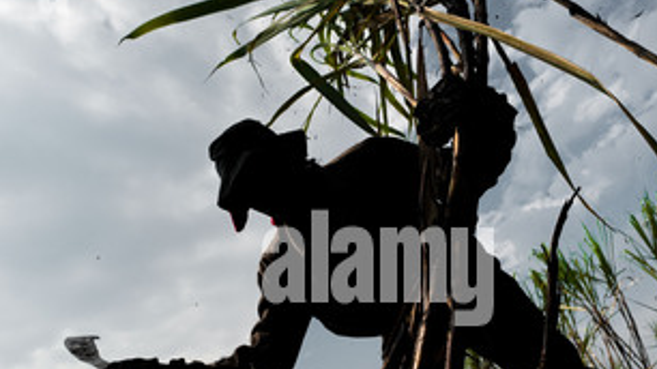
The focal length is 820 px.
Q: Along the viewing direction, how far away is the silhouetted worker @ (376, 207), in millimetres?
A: about 2228 millimetres
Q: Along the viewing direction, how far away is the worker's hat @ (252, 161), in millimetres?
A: about 2010 millimetres
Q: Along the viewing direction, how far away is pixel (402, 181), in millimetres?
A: about 2258 millimetres
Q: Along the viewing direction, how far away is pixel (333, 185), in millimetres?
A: about 2220 millimetres
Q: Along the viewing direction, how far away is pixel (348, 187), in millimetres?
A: about 2225 millimetres
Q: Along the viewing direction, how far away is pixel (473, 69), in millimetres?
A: about 1625 millimetres
